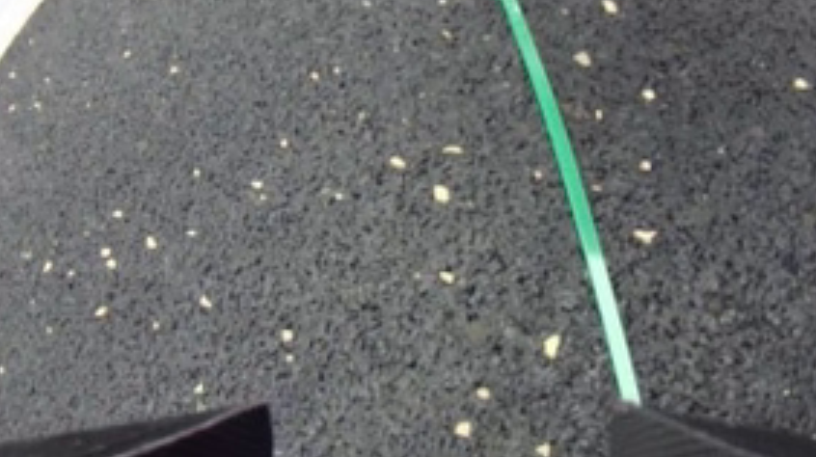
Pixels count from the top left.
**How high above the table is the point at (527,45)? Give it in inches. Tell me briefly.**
Its height is 0.0 in.

